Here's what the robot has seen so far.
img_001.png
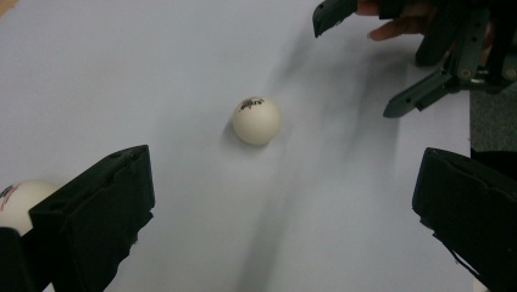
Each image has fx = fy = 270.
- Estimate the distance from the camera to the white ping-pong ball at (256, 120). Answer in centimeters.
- Approx. 20.3 cm.
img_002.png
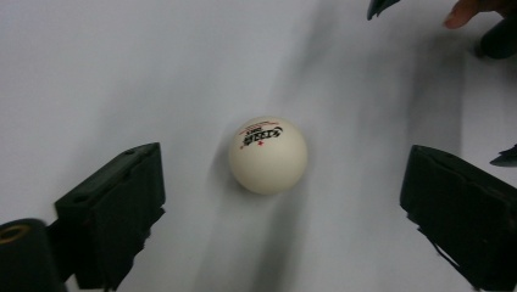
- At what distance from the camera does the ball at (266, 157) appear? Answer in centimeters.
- Approx. 11.8 cm.
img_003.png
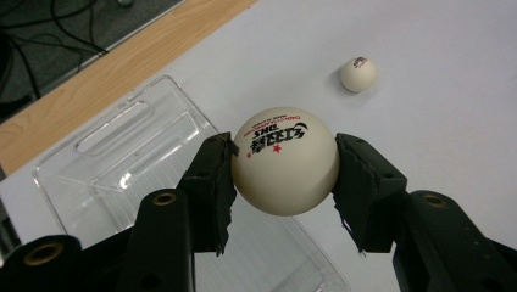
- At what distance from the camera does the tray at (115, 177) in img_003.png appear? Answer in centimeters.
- Approx. 31.0 cm.
